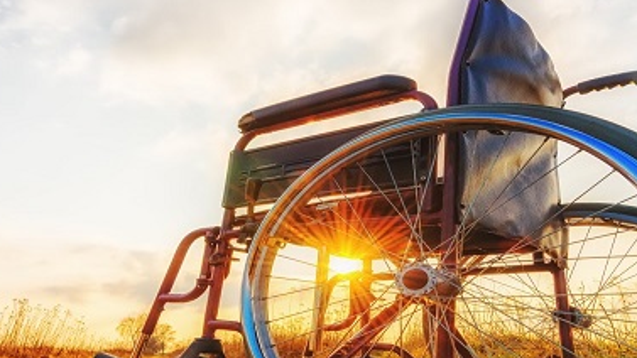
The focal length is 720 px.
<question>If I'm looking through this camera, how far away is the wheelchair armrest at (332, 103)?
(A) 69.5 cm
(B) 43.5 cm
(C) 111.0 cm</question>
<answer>(C)</answer>
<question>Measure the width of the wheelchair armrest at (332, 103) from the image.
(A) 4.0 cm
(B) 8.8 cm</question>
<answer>(A)</answer>
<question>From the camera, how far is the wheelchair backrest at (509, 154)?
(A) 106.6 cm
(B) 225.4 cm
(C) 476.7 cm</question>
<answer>(A)</answer>
